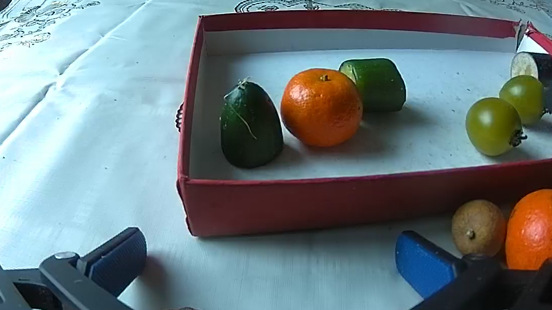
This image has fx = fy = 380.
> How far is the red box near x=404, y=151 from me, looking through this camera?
About 20.1 cm.
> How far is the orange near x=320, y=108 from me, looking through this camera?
About 18.4 cm.
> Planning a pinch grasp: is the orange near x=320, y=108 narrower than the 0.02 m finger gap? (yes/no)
No.
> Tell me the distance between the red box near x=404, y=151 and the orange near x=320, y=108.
About 5.7 cm.
